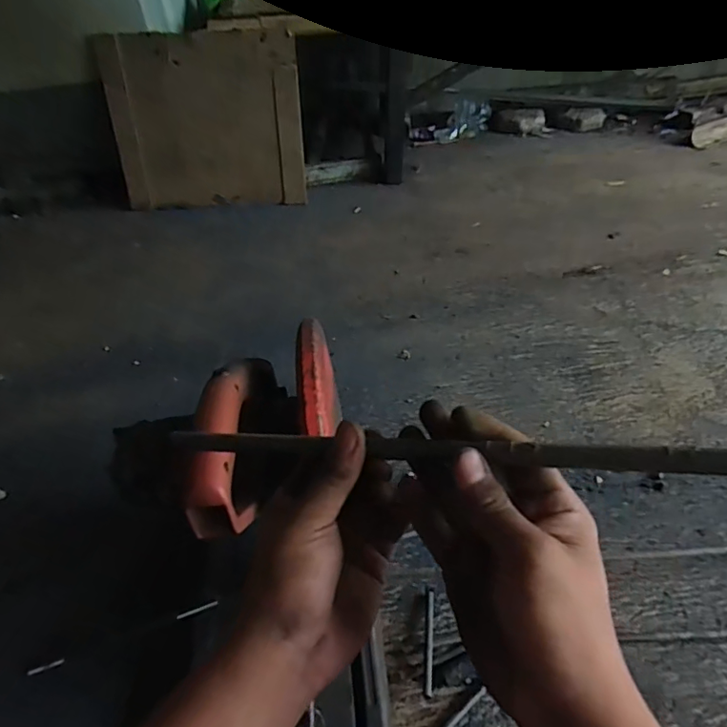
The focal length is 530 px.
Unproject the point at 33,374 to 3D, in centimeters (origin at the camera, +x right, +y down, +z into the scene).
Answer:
(-70.3, 2.3, 113.9)

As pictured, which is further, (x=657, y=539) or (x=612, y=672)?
(x=657, y=539)

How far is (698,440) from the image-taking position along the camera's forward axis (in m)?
1.012

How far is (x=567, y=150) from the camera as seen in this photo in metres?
2.136

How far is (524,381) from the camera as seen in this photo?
3.821 ft

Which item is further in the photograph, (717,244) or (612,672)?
(717,244)

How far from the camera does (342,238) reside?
5.446 feet

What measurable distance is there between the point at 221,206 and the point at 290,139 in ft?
1.066

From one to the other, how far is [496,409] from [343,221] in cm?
91.9

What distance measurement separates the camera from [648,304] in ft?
4.402

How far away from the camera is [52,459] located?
1132mm

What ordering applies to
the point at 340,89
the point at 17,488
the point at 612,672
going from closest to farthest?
the point at 612,672
the point at 17,488
the point at 340,89

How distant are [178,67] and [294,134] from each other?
15.18 inches

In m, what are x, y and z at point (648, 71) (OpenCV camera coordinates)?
(1.244, -1.278, 2.334)

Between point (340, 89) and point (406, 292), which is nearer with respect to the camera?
point (406, 292)

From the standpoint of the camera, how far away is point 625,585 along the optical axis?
2.680 feet

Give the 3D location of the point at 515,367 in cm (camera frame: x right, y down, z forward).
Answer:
(34.2, 1.0, 119.9)

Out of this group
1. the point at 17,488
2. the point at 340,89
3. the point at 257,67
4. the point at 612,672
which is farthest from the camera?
the point at 340,89

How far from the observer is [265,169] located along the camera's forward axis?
180.0 cm

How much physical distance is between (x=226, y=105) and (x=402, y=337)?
1.006m

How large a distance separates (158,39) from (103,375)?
105.9 cm

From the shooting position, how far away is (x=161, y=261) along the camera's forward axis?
142.9 centimetres

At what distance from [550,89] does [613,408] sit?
5.890ft
